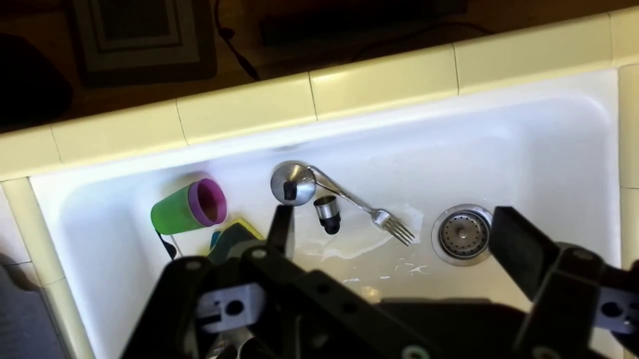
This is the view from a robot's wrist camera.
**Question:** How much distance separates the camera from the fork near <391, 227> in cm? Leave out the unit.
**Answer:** 61.4

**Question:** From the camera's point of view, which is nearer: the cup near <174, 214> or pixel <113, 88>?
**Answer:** cup near <174, 214>

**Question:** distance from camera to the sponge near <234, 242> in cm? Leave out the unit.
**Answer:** 62.2

